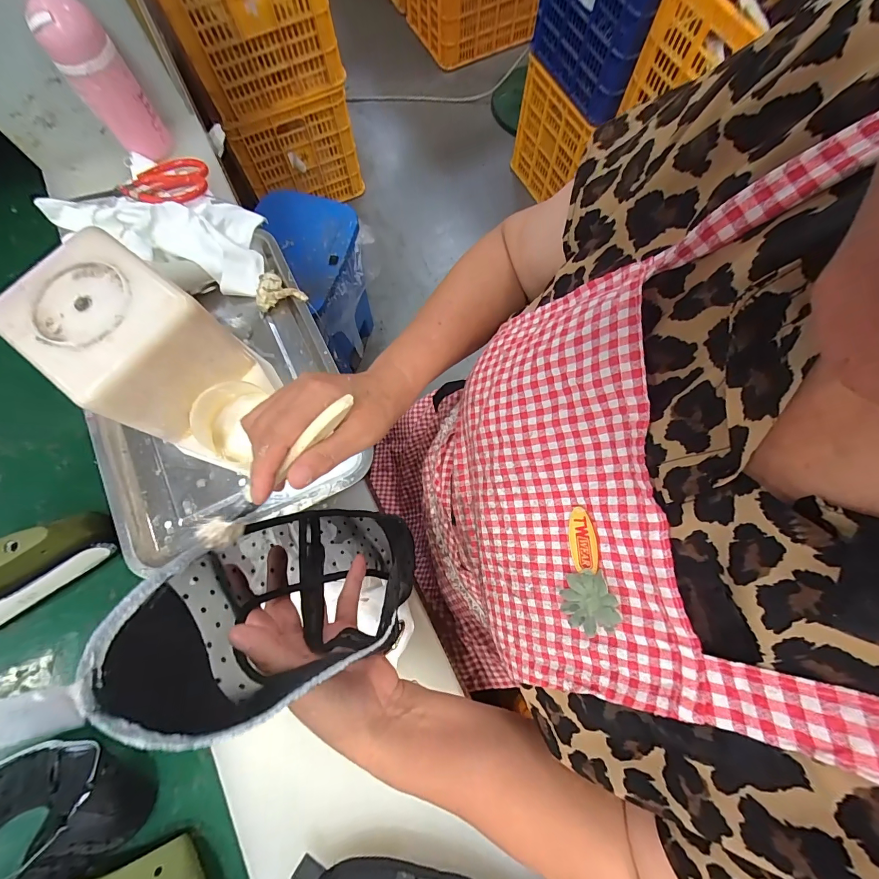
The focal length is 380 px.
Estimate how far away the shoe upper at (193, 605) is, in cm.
28.7
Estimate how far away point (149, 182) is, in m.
0.536
